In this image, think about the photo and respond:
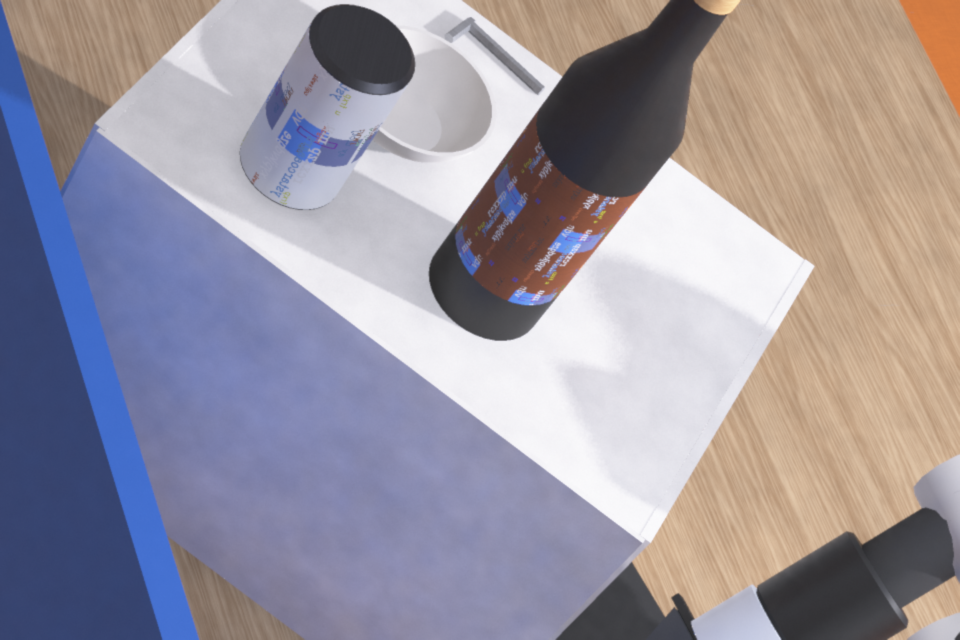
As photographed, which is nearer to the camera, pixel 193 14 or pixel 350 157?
pixel 350 157

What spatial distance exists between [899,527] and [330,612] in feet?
1.272

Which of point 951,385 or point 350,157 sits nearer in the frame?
point 350,157

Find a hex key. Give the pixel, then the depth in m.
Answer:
(496, 51), 1.609 m

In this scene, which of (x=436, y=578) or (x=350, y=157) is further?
(x=436, y=578)

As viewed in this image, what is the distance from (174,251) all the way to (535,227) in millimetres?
228

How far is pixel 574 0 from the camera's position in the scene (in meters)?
2.132

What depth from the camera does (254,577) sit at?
1621 mm

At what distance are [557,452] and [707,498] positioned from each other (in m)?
0.450

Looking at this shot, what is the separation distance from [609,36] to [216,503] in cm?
71.0

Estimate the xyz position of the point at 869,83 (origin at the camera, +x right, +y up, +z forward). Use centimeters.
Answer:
(36.2, 22.0, 224.7)

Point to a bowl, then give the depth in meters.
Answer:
(439, 104), 1.555 meters

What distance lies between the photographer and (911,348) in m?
2.067

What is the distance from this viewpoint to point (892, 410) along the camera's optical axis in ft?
6.608

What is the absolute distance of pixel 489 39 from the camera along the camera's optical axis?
1.610 meters

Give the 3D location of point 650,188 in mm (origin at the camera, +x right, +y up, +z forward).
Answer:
(113, 87, 1607)

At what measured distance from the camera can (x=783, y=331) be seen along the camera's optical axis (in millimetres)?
2011

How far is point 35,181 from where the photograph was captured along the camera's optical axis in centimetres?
137.8

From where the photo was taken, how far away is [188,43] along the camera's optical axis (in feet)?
4.917
